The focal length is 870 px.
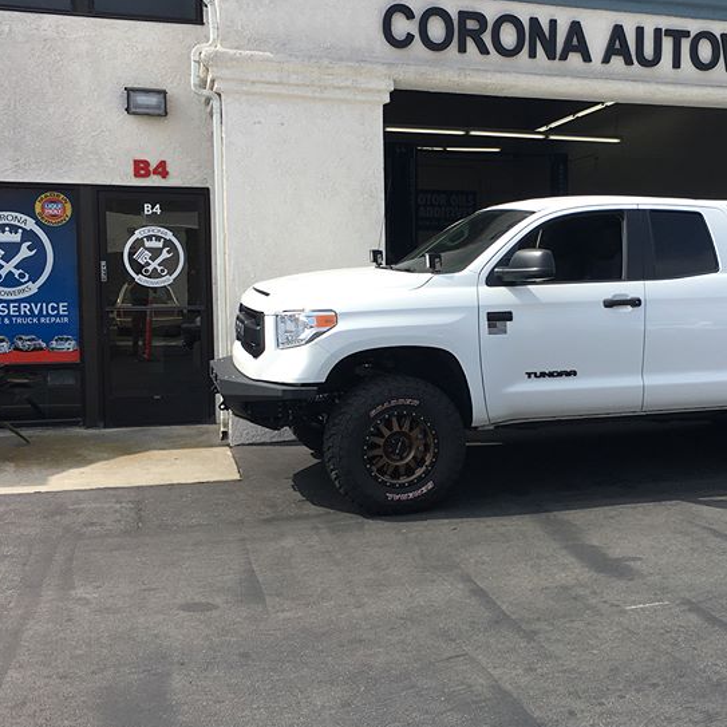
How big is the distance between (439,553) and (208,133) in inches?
215

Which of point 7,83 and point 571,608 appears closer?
point 571,608

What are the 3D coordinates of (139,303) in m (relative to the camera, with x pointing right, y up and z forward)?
(-2.27, 0.61, 8.76)

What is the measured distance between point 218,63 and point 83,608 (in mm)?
4974

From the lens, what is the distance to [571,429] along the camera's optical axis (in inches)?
340

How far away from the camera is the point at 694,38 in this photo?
8882 millimetres

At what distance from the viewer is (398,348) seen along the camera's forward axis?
567 centimetres

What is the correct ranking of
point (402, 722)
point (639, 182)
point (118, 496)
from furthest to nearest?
point (639, 182), point (118, 496), point (402, 722)

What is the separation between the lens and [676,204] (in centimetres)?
636

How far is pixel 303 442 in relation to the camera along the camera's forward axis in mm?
6843

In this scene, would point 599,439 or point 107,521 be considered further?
point 599,439

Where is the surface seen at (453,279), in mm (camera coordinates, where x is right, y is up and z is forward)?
(596, 561, 5761)

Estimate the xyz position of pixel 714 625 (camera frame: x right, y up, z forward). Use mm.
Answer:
(1615, -1209, 4009)

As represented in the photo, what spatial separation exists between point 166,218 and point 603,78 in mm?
4614

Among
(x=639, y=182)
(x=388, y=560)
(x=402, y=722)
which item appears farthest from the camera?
(x=639, y=182)

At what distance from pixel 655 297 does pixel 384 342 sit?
6.55 feet

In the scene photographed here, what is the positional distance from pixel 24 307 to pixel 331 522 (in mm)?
4626

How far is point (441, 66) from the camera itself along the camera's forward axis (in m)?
8.15

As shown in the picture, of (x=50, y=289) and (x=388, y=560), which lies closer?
(x=388, y=560)

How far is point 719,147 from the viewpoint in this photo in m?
13.3

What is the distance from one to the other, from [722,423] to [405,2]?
504 cm

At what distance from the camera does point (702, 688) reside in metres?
3.43

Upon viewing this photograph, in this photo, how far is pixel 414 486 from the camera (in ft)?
18.6
